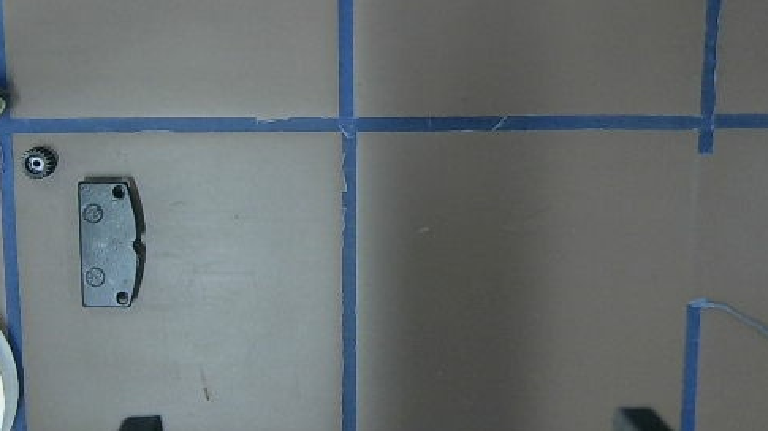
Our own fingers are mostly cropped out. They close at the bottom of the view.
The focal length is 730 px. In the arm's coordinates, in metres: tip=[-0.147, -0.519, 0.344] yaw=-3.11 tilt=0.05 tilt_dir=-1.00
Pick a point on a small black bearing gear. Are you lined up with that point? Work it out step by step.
Small black bearing gear: pixel (38, 160)
Spot straight below the gripper: (359, 209)
Gap right in the picture: about -0.221 m
Gap up in the picture: about 0.039 m
Picture right, in the arm's axes = (cos(yaw), sin(yaw)) = (cos(-3.11), sin(-3.11)) = (-1.000, -0.032)
Picture up, in the arm's axes = (-sin(yaw), cos(yaw)) = (0.032, -1.000)
Move = gap right * picture right + gap up * picture up = -0.221 * (-1.000, -0.032) + 0.039 * (0.032, -1.000) = (0.222, -0.032) m
Target = tip + move = (-0.147, -0.519) + (0.222, -0.032) = (0.075, -0.551) m
Length of the move = sqrt(0.222^2 + (-0.032)^2) = 0.224 m
Lined up (within 0.02 m)? 0.224 >= 0.02, so no
